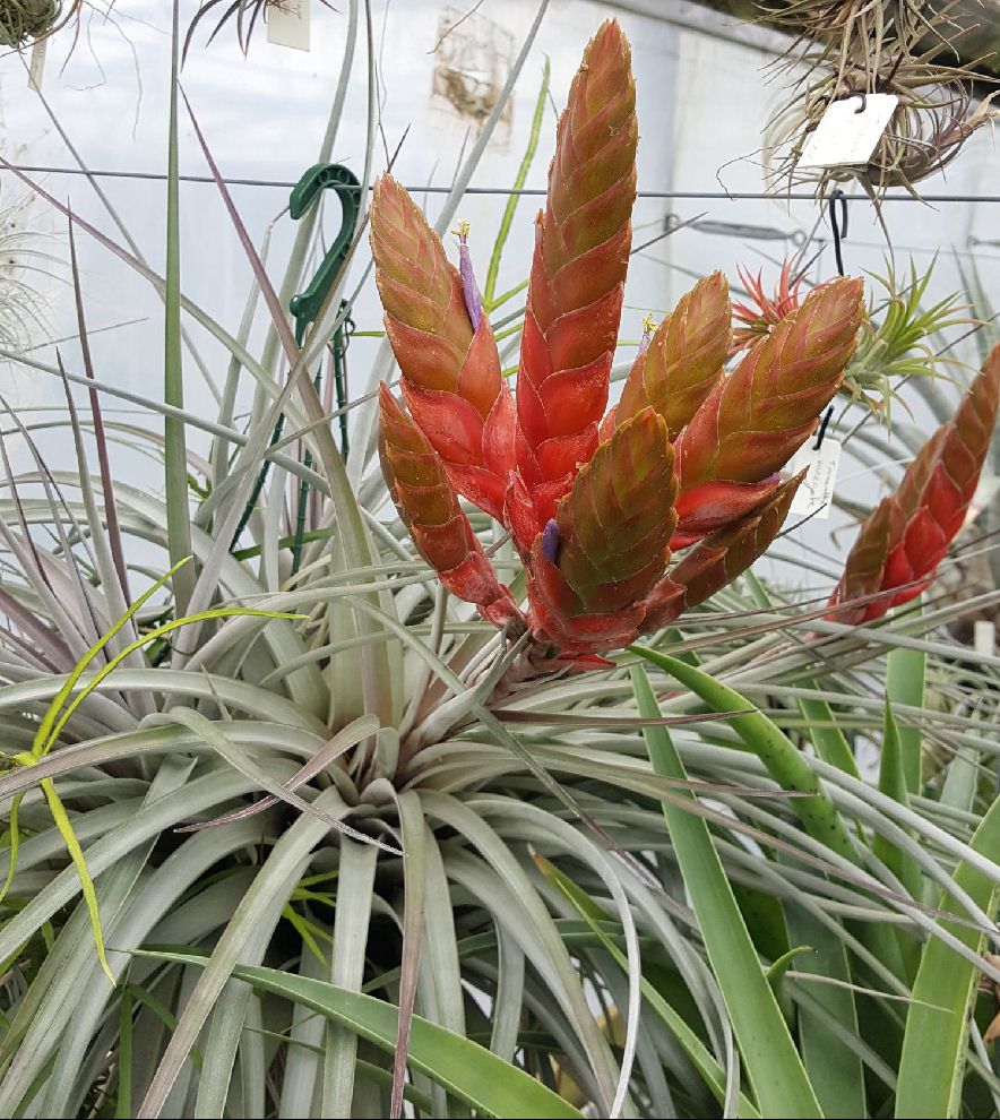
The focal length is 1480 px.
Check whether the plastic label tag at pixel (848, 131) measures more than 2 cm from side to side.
Yes.

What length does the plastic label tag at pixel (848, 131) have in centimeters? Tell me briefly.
6.0 cm, roughly.

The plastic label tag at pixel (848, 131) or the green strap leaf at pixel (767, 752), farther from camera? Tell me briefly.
Probably the plastic label tag.

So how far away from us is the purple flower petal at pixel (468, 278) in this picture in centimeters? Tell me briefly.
Maybe 53.7 cm.

